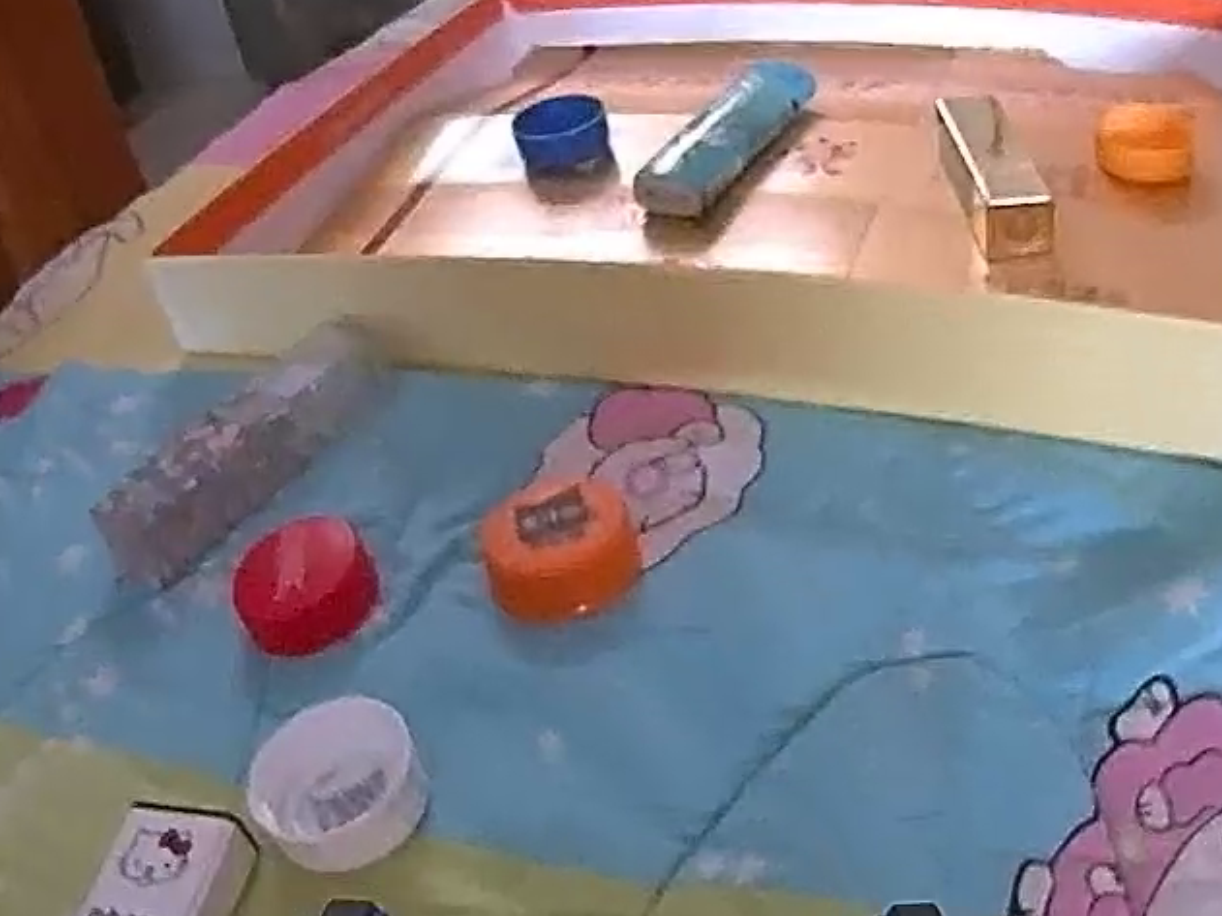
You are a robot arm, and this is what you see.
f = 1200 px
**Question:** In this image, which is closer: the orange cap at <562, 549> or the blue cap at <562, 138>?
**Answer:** The orange cap.

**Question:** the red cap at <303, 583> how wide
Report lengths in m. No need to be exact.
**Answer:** Approx. 0.03 meters.

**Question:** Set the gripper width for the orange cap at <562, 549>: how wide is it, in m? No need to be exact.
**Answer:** Approx. 0.03 meters.

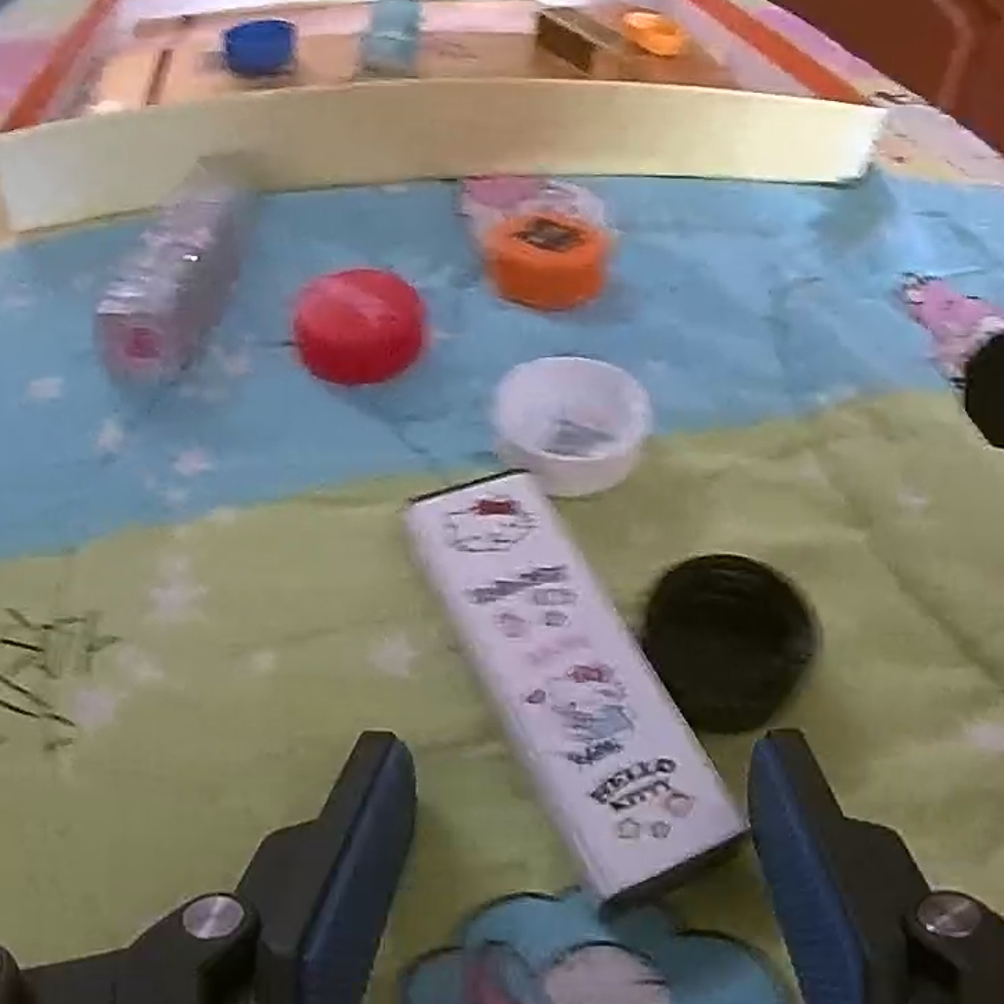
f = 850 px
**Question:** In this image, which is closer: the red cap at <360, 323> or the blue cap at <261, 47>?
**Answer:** The red cap.

